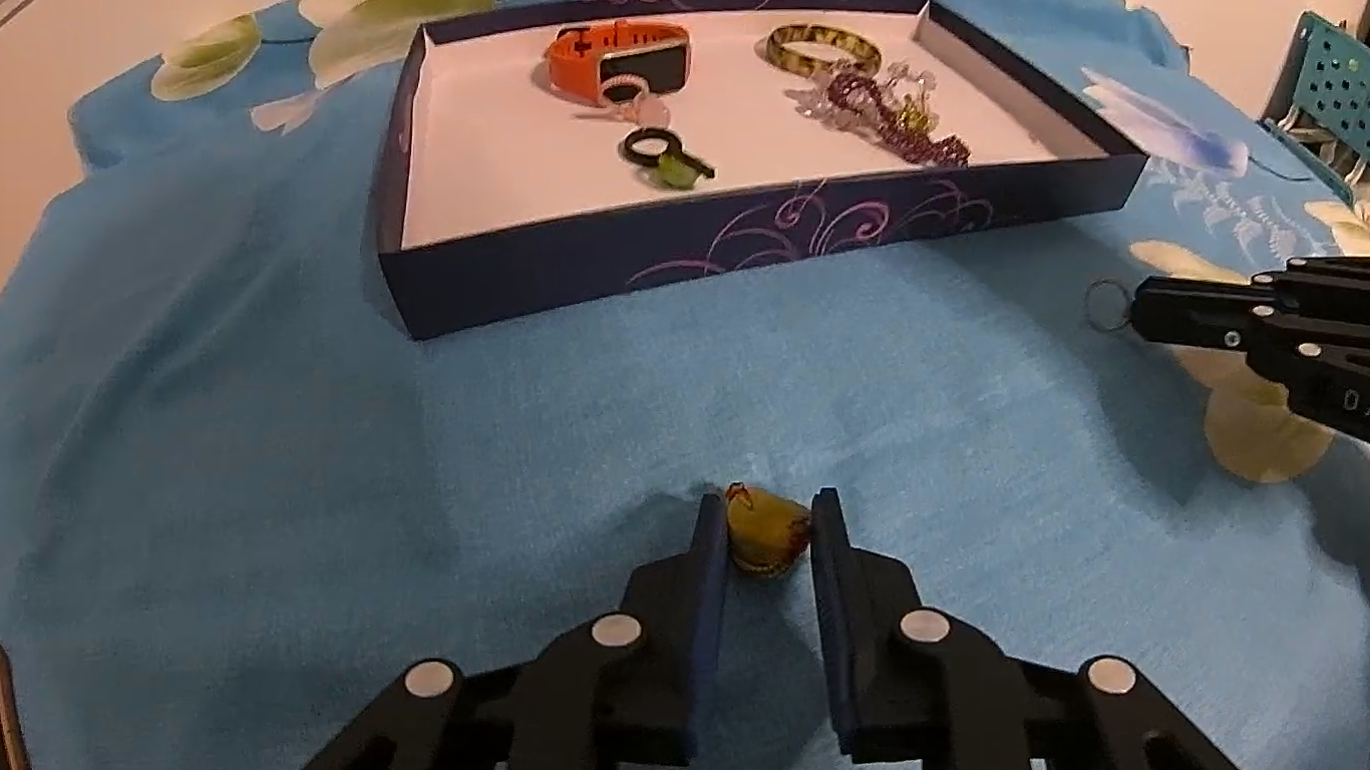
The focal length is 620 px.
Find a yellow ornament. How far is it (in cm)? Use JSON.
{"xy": [765, 536], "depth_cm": 12.0}
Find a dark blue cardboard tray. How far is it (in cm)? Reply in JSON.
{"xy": [759, 250], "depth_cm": 18.3}
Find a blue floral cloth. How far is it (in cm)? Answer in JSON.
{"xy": [259, 431], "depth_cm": 12.4}
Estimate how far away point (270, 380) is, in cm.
13.5
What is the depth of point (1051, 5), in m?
0.438
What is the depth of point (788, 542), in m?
0.120
